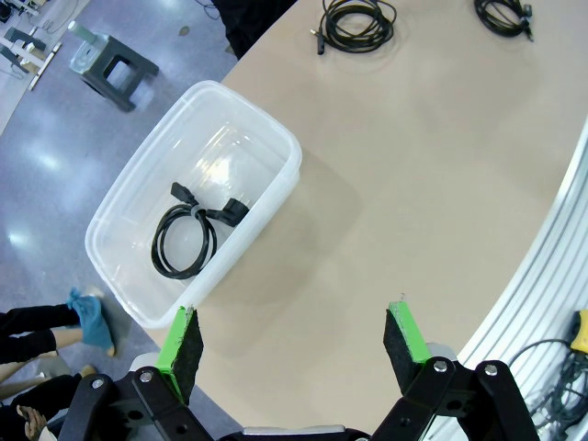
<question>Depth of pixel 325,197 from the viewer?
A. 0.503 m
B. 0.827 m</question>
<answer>A</answer>
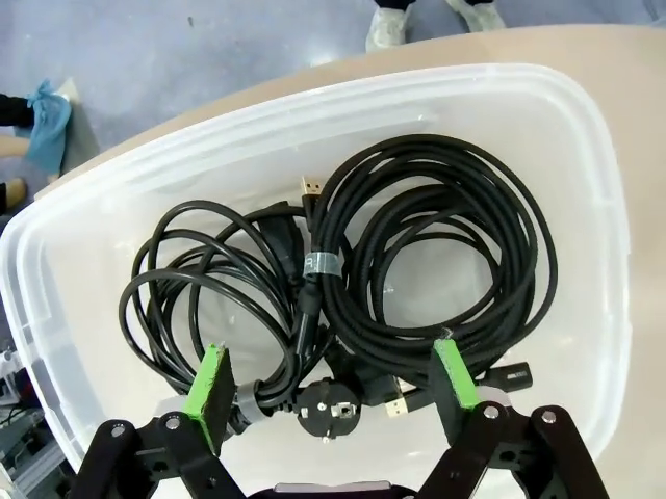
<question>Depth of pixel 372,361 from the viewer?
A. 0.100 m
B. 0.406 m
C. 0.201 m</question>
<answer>C</answer>
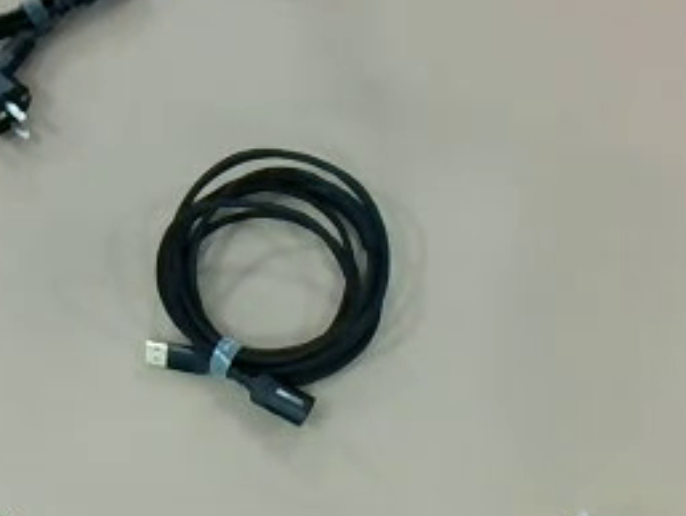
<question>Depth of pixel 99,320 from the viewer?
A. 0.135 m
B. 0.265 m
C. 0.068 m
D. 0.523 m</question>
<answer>D</answer>
